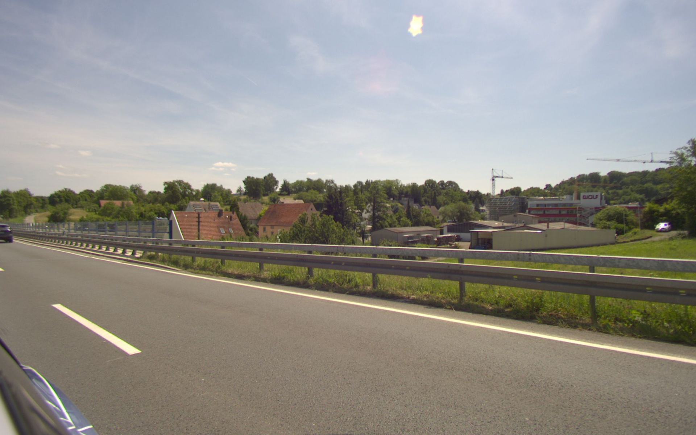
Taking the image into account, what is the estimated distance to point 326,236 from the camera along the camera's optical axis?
53.7 m

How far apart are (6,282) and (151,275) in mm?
3508

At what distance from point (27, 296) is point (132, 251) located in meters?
12.1

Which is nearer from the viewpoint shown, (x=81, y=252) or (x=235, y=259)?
(x=235, y=259)

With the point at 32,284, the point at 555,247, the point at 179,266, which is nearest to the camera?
the point at 32,284

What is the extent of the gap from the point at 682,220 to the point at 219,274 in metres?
84.5

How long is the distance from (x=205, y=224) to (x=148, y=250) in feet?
207

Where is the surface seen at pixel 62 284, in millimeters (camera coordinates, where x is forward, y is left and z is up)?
(9454, 7310, -1738)

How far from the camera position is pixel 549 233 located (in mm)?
69247

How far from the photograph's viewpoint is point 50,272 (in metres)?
11.8

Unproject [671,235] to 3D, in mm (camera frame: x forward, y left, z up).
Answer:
(53608, -48690, -2781)

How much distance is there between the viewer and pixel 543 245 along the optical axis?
229 ft

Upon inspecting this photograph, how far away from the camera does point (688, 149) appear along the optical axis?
5448 cm

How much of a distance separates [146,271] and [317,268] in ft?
22.7

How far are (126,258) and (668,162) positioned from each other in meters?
76.8

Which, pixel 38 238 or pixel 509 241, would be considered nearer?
pixel 38 238

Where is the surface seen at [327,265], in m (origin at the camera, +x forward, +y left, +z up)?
(8.37, 0.35, -1.10)

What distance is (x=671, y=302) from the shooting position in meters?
4.53

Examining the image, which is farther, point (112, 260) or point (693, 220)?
point (693, 220)

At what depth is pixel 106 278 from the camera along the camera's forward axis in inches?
413

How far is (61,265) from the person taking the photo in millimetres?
13956

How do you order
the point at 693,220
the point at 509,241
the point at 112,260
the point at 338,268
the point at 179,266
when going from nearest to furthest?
the point at 338,268
the point at 179,266
the point at 112,260
the point at 693,220
the point at 509,241

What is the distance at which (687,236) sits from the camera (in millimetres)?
52561
